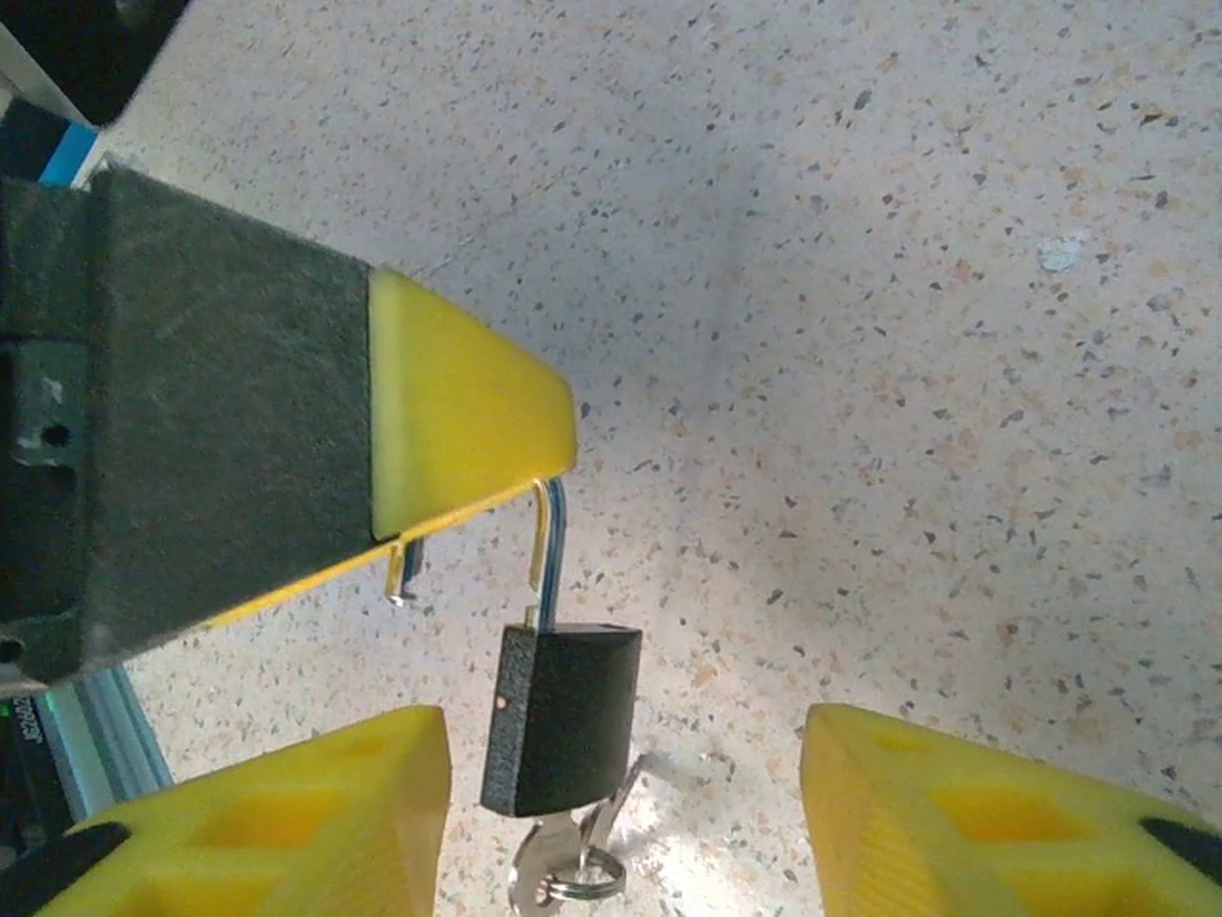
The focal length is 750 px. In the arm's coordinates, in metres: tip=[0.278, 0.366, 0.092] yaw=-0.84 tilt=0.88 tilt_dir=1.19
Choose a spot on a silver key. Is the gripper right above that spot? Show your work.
Silver key: at (569, 856)
Spot straight below the gripper: (800, 724)
Gap right in the image ~ -0.031 m
Gap up in the image ~ -0.021 m
Image right, in the arm's axes = (cos(yaw), sin(yaw)) = (cos(-0.84), sin(-0.84)) = (0.667, -0.745)
Image up, in the arm's axes = (-sin(yaw), cos(yaw)) = (0.745, 0.667)
Move = gap right * image right + gap up * image up = -0.031 * (0.667, -0.745) + (-0.021) * (0.745, 0.667) = (-0.036, 0.009) m
Target = tip + move = (0.278, 0.366) + (-0.036, 0.009) = (0.242, 0.375) m
Distance to move = sqrt((-0.036)**2 + 0.009**2) = 0.037 m
Lined up (within 0.02 m)? 0.037 >= 0.02, so no
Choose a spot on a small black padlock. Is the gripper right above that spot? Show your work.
Small black padlock: at (560, 723)
Spot straight below the gripper: (800, 724)
Gap right in the image ~ -0.018 m
Gap up in the image ~ 0.003 m
Image right, in the arm's axes = (cos(yaw), sin(yaw)) = (cos(-0.84), sin(-0.84)) = (0.667, -0.745)
Image up, in the arm's axes = (-sin(yaw), cos(yaw)) = (0.745, 0.667)
Move = gap right * image right + gap up * image up = -0.018 * (0.667, -0.745) + 0.003 * (0.745, 0.667) = (-0.010, 0.015) m
Target = tip + move = (0.278, 0.366) + (-0.010, 0.015) = (0.268, 0.381) m
Distance to move = sqrt((-0.010)**2 + 0.015**2) = 0.018 m
Lined up (within 0.02 m)? 0.018 < 0.02, so yes
